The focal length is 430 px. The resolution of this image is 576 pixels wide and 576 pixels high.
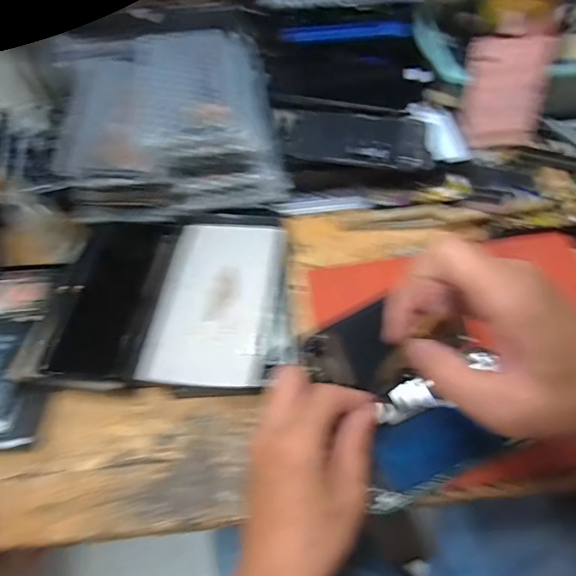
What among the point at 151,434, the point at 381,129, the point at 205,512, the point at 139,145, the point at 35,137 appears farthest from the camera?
the point at 35,137

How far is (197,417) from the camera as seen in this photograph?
346 mm

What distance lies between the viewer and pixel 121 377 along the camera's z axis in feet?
1.10

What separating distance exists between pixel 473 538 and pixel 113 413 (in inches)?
15.06

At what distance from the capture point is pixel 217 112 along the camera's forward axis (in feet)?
1.22

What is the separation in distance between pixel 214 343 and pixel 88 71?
0.32 meters

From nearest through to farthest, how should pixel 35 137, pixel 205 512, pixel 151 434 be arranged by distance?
pixel 205 512, pixel 151 434, pixel 35 137

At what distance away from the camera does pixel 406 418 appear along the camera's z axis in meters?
0.33

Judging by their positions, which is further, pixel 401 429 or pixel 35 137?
pixel 35 137

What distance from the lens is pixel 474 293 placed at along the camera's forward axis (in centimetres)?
21.5

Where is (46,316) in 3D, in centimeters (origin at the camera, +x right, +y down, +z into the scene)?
(-21.1, 2.4, 37.7)

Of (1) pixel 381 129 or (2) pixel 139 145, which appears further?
(1) pixel 381 129

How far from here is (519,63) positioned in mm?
424

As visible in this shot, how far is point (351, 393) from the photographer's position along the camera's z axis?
293 millimetres

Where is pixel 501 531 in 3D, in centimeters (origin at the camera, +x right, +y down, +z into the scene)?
(20.5, 23.4, 41.5)

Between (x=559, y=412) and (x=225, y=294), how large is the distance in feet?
0.86

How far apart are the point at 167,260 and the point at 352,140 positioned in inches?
8.22

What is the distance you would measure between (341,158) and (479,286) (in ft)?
0.76

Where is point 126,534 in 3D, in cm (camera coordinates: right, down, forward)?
(-11.2, 17.2, 30.2)

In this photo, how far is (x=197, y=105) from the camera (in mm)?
382

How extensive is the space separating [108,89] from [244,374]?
31.3 centimetres

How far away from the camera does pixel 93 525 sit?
0.30 m

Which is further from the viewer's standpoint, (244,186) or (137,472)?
(244,186)
